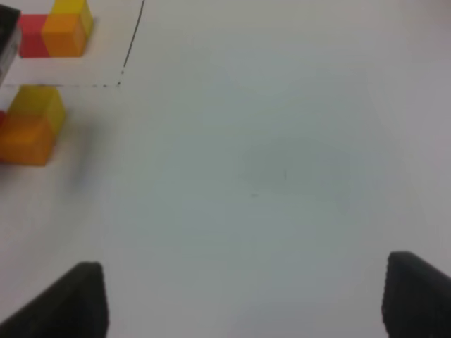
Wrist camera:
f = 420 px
The orange block at pixel 65,38 — how wide is it in reality?
[A] 10 mm
[B] 18 mm
[C] 31 mm
[D] 54 mm
D

which of the yellow cube at pixel 38,101 and the orange block at pixel 65,38 does the camera see from farther away
[A] the orange block
[B] the yellow cube
A

